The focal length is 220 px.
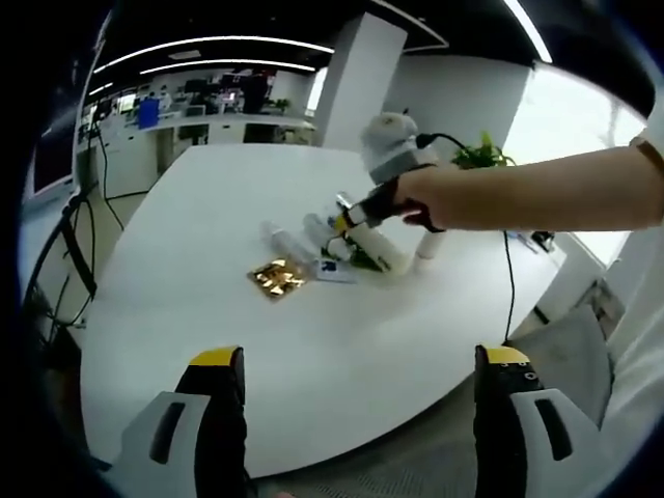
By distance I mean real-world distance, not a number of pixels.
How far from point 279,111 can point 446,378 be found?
400.2cm

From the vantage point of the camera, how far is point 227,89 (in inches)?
117.14

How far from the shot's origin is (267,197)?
0.477m

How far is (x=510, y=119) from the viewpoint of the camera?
167.0 cm

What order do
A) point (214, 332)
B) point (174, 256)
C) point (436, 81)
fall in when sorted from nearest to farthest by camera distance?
point (214, 332), point (174, 256), point (436, 81)

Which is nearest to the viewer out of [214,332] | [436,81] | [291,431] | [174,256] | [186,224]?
[291,431]

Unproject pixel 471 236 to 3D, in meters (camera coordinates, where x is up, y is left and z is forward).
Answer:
(0.064, -0.381, 0.641)

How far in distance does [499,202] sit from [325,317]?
230 mm

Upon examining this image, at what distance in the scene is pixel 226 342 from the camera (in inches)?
7.74

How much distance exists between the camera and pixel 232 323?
219 mm

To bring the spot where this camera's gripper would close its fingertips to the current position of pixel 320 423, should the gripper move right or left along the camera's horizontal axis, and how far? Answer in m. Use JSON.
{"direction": "left", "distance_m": 0.029}

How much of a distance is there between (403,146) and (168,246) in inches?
14.96

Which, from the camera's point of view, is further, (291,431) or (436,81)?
(436,81)

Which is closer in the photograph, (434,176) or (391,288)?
(434,176)

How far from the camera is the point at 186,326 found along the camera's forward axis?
19.0cm

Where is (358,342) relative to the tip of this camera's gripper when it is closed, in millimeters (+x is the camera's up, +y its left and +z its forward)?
(-53, -8, 124)

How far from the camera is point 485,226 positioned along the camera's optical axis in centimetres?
17.7

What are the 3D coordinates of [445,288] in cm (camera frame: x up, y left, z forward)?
(-6.1, -16.9, 37.8)

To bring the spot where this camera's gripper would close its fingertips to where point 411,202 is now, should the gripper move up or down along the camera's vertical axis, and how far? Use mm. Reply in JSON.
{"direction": "up", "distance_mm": 112}

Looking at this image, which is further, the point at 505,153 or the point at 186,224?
the point at 505,153

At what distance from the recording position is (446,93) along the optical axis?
2221 millimetres

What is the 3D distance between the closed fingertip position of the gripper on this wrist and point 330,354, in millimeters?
120

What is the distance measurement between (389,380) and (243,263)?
255 millimetres

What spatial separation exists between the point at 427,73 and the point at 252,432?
151.02 inches

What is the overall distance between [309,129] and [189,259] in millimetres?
2412

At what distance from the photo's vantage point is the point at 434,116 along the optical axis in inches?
97.41

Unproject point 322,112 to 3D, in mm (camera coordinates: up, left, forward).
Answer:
(1917, 427, 2474)
